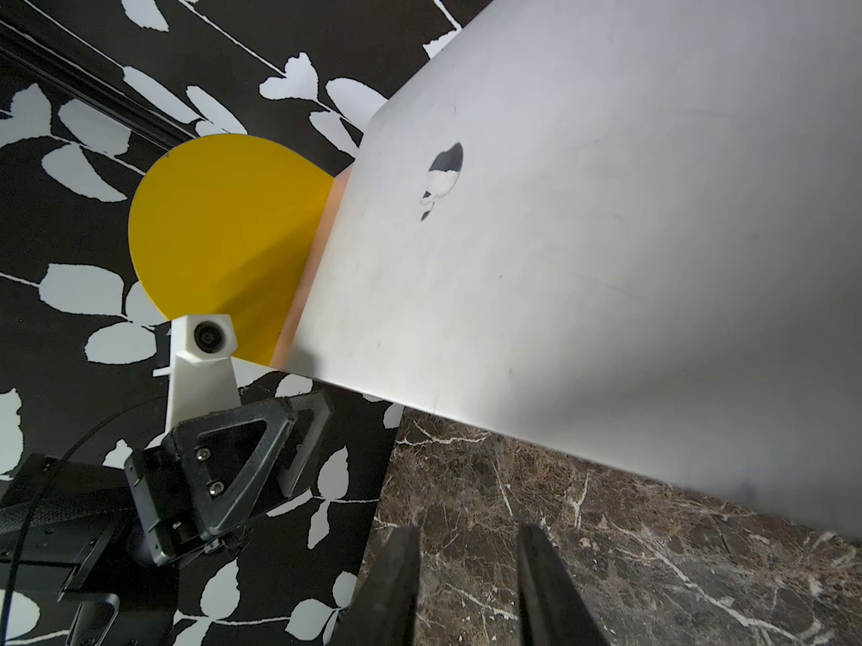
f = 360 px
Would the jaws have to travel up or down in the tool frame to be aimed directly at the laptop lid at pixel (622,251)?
Up.
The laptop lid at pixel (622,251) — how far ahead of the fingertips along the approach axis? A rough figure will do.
4cm.
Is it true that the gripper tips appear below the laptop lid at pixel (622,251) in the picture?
Yes.
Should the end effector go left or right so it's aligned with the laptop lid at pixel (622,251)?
Right.
